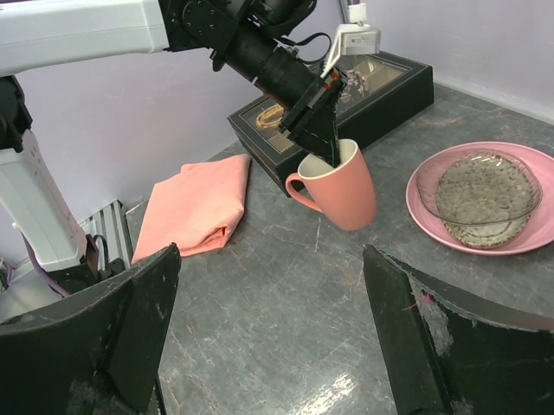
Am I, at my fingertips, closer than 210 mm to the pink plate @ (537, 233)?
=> no
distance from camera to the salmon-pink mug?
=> Estimated at 412 mm.
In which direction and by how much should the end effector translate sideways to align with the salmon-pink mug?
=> Probably 84 mm right.
